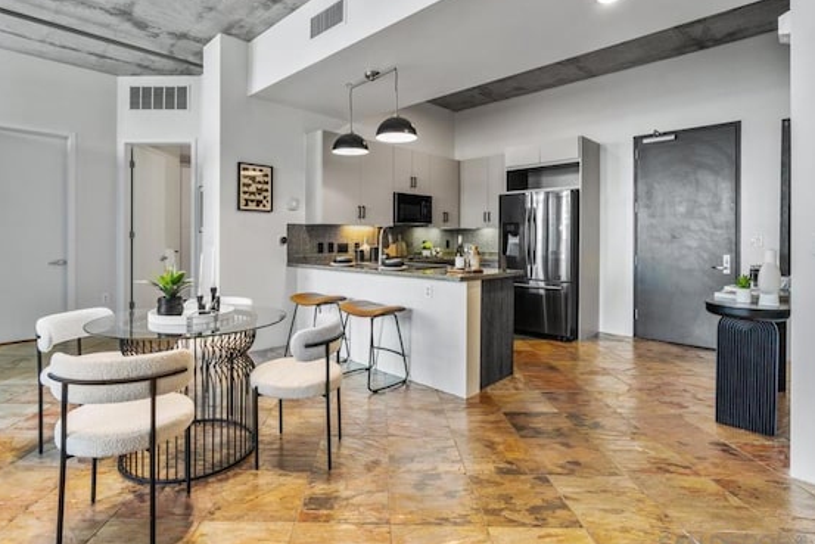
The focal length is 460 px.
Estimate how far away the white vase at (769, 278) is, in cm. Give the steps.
Edge pixels: (769, 249), (769, 307)
Real size ≈ 36.7 cm
Apparent size = 307 − 249 = 58 px
Depth = focal length × real size ÷ apparent size = 460 × 36.7 ÷ 58 = 291.1 cm
